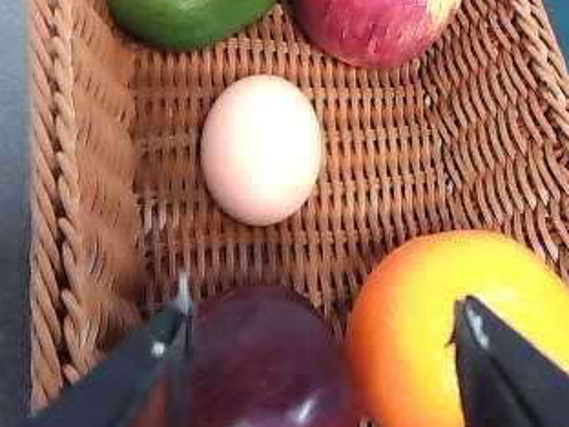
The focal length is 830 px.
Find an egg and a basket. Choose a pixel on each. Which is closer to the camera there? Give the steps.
Egg: at (263, 134), depth ~ 29.0 cm
Basket: at (469, 135), depth ~ 34.3 cm
Compare the depths: 29.0 < 34.3
Closer: egg
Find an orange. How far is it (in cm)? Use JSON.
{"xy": [402, 354], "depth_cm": 24.7}
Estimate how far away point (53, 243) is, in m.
0.233
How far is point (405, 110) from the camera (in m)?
0.361
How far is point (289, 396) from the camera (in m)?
0.223
